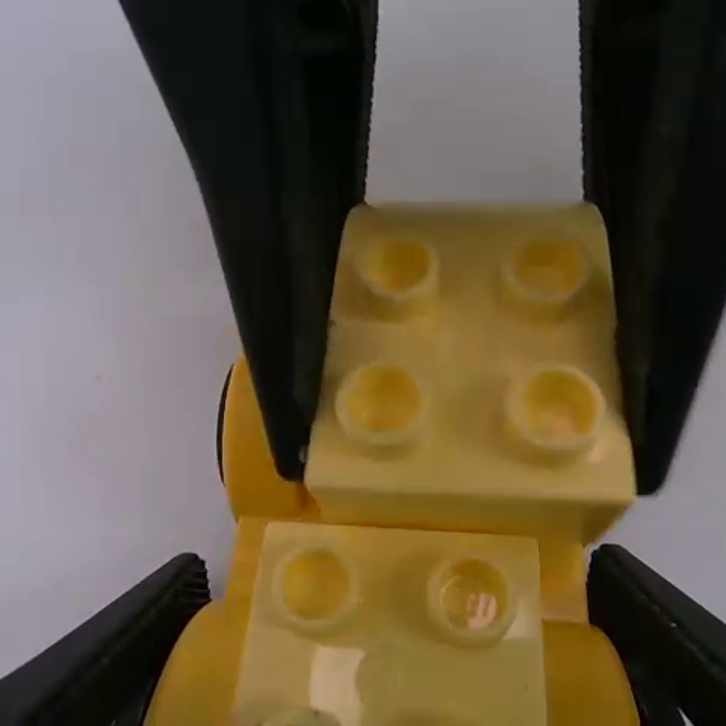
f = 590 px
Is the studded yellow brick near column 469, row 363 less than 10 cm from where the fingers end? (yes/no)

yes

